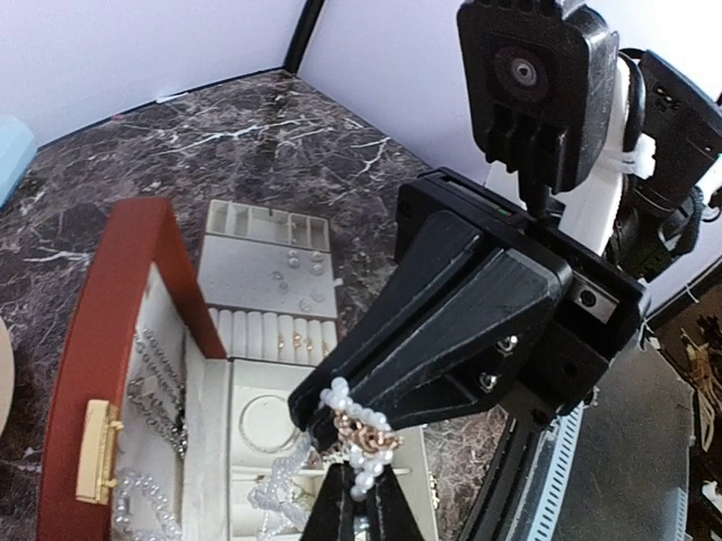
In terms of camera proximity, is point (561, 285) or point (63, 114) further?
point (63, 114)

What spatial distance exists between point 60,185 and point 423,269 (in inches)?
19.15

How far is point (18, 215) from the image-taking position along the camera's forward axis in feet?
1.105

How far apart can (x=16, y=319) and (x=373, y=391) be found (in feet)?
1.251

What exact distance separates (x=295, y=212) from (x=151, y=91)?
350 mm

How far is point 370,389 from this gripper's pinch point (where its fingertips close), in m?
0.024

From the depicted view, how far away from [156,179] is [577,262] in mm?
485

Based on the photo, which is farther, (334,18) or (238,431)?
(334,18)

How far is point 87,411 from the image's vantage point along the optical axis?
0.095 metres

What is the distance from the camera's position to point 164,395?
189 mm

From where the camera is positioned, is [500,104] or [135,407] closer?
[500,104]

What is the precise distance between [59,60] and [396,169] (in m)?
0.572

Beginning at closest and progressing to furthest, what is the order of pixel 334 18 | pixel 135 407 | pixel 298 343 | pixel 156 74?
pixel 135 407 < pixel 298 343 < pixel 156 74 < pixel 334 18

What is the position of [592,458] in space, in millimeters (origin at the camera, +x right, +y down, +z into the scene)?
(346, 268, 437)

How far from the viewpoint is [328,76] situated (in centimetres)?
81.6

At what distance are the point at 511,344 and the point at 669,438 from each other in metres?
0.767

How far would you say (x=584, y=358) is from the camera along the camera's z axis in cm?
11.5

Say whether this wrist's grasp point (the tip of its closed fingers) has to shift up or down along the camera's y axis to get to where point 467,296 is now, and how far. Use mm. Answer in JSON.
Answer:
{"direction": "up", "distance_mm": 47}

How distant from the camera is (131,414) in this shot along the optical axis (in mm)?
143

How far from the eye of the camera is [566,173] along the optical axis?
8.7 cm

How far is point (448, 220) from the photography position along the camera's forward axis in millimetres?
126

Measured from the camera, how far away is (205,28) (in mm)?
547

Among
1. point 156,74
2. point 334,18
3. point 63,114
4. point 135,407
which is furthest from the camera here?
point 334,18

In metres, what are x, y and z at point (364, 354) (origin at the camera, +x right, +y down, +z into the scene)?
(0.004, 0.023, 0.104)

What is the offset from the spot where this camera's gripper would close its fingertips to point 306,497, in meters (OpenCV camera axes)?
(-0.041, 0.140, 0.201)

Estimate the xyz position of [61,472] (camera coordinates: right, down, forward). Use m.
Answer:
(-0.089, 0.062, 0.084)

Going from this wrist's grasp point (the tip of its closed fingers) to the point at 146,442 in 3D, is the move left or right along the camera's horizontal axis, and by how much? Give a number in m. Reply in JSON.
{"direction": "left", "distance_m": 0.100}
